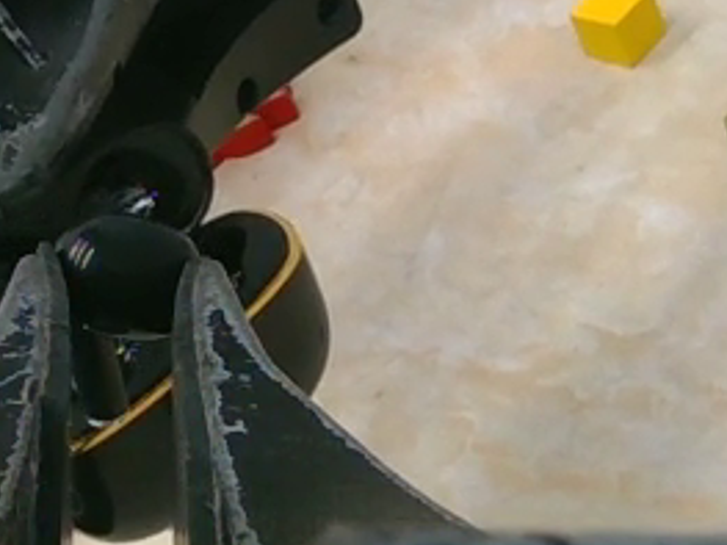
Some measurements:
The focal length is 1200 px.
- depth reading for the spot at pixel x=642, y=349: 432 mm
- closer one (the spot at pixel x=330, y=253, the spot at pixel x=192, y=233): the spot at pixel x=192, y=233
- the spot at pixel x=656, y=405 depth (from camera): 416 mm
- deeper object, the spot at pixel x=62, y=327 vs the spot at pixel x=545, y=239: the spot at pixel x=545, y=239
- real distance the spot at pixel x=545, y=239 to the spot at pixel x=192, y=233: 308 mm
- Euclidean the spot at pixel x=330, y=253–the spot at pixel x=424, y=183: 51 mm
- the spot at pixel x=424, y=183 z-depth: 529 mm
